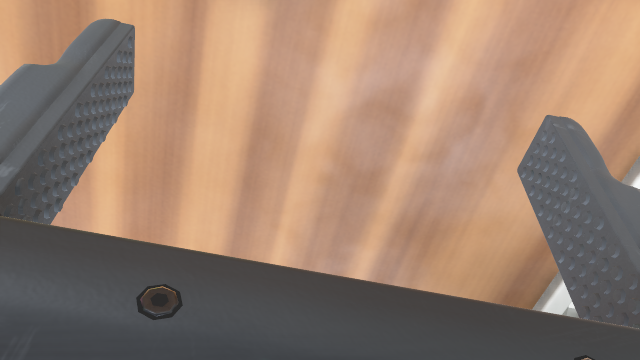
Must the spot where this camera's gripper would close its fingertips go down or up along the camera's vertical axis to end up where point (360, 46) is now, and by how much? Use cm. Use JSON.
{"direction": "up", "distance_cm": 3.4}

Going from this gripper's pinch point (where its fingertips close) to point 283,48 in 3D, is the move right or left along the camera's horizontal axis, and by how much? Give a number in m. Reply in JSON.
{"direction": "left", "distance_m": 0.021}

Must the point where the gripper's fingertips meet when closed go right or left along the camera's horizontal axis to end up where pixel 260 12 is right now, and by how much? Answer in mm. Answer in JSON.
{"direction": "left", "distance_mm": 29}

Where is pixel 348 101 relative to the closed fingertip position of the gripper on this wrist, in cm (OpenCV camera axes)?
(0.7, -1.3, 9.3)

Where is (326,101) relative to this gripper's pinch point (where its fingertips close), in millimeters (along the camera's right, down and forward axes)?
(-3, -14, 93)

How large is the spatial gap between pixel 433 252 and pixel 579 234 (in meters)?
0.17

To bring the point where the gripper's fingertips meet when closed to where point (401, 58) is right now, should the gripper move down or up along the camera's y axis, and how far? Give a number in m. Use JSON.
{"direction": "up", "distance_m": 0.030}

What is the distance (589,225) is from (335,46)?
13.6cm

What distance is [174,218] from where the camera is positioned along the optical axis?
289 mm

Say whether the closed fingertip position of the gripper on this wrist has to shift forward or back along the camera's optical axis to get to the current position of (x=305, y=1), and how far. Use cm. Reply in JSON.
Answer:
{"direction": "forward", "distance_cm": 6.6}

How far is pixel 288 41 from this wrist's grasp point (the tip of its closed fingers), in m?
0.09

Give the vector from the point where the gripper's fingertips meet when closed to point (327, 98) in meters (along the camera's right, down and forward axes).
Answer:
(-0.002, -0.015, 0.092)

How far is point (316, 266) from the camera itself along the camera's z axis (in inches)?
12.09

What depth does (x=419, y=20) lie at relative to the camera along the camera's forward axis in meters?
0.22

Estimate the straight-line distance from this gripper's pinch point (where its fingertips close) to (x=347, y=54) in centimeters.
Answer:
8.5

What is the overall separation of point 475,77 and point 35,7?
183mm

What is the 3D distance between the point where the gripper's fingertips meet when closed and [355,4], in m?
0.08

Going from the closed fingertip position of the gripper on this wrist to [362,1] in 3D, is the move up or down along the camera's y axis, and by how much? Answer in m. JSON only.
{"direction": "up", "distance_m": 0.049}

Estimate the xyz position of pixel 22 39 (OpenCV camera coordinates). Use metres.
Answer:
(-0.124, -0.059, 0.231)

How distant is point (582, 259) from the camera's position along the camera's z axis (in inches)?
4.80
